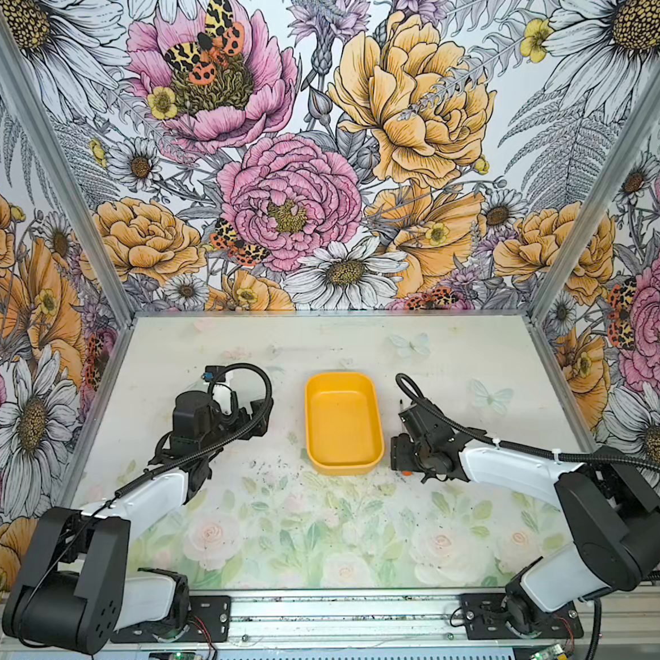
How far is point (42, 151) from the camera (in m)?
0.879
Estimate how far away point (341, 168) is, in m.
0.958
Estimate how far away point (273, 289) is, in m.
1.224
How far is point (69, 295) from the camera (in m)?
1.003
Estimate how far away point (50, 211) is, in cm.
93.0
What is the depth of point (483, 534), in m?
0.850
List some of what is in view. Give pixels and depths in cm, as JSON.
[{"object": "yellow plastic bin", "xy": [344, 431], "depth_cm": 99.6}, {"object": "aluminium front rail", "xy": [319, 618], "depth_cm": 76.9}]
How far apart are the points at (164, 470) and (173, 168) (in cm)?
67.4
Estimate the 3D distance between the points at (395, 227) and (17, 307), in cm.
83.4
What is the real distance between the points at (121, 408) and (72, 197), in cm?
49.4
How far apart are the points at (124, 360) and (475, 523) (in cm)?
92.6
